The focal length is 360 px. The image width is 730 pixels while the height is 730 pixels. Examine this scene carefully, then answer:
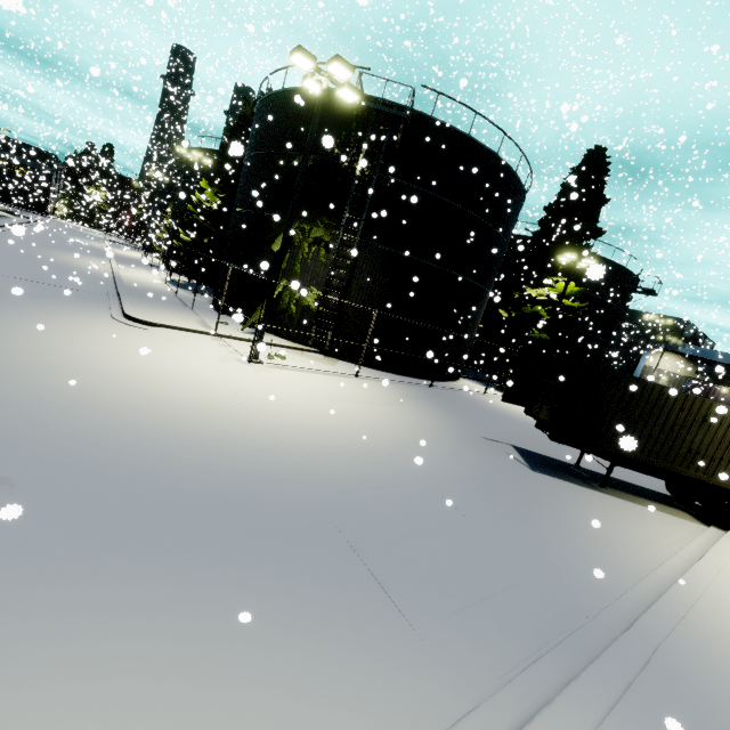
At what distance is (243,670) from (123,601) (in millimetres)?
1421

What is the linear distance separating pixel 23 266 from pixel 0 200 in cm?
6965

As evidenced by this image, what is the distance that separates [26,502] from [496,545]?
23.7ft

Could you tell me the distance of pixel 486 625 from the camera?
4844 millimetres

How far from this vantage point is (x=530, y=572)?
20.7 feet

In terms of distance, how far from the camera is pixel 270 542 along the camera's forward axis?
202 inches

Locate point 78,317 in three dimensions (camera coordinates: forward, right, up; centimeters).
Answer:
(1273, -1001, 165)

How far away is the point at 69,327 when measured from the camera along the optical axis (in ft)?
37.4

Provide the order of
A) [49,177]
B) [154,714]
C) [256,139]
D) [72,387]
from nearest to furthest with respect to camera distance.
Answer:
[154,714] → [72,387] → [256,139] → [49,177]

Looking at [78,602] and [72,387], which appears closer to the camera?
[78,602]

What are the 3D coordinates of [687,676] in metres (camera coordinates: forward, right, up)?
(4.68, 4.13, -4.00)

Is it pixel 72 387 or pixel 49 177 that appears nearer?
pixel 72 387

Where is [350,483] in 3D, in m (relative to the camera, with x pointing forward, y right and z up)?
(7.40, -0.29, -2.39)

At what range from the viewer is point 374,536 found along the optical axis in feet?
19.6

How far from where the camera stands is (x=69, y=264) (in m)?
23.3

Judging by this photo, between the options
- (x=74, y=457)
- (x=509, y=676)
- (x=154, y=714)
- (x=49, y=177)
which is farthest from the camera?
(x=49, y=177)

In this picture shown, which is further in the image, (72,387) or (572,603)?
(72,387)

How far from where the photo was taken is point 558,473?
12062 millimetres

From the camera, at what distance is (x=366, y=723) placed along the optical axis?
3.31 meters

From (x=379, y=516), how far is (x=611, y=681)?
3.62 meters

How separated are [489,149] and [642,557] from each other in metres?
18.1

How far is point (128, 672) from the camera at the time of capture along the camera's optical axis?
10.3 ft

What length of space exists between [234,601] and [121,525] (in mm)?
1831
